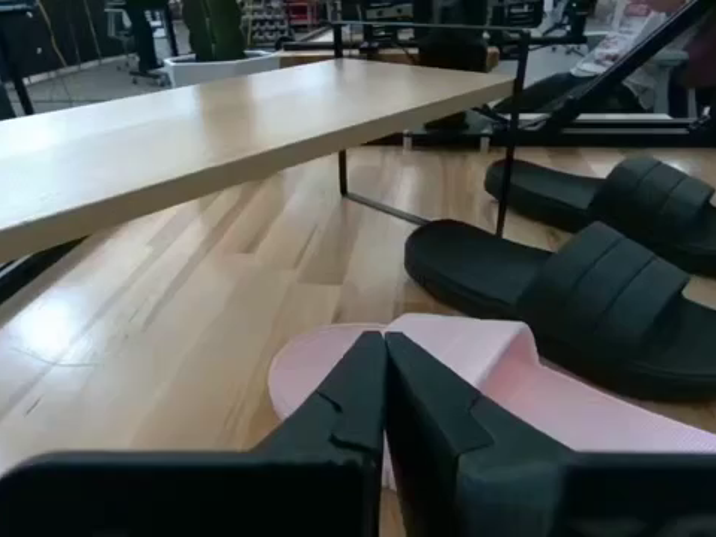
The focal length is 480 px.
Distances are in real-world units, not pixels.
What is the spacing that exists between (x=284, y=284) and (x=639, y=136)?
0.570 meters

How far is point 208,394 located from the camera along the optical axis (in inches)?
11.64

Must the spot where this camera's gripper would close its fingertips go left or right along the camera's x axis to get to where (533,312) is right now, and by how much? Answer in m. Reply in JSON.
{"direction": "right", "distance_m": 0.103}

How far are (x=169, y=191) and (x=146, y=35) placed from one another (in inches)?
251.57

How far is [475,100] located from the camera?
333 mm

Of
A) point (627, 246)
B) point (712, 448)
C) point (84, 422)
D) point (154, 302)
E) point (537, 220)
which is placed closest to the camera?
point (712, 448)

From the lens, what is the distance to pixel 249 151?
0.227 metres

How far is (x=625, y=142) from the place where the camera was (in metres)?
0.685

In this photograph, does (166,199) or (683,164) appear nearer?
(166,199)

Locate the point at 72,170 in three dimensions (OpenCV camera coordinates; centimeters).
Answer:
(-12.9, -4.4, 21.5)

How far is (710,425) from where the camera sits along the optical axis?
267mm

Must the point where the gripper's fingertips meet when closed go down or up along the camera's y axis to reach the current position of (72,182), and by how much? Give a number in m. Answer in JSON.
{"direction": "up", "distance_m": 0.056}

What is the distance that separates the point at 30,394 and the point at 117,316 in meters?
0.083

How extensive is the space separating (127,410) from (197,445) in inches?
2.18

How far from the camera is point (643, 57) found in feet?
2.066

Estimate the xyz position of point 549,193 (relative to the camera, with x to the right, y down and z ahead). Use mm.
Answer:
(188, -74, 480)

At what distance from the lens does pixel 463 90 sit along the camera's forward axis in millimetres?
334

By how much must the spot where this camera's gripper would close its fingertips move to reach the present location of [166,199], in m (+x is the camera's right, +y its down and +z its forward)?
(-0.087, -0.049, 0.088)

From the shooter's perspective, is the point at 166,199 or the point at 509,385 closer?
the point at 166,199

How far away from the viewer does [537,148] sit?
27.00 inches

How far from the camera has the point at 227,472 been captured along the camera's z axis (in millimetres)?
34

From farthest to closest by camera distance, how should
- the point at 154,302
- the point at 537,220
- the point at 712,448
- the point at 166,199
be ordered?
the point at 537,220, the point at 154,302, the point at 712,448, the point at 166,199

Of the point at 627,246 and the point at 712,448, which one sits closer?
the point at 712,448

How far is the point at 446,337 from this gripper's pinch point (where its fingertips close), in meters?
0.159

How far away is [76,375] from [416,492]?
0.309m

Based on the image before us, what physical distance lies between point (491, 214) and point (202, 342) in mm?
316

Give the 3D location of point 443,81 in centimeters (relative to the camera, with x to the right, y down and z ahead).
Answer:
(6.4, -14.1, 36.5)
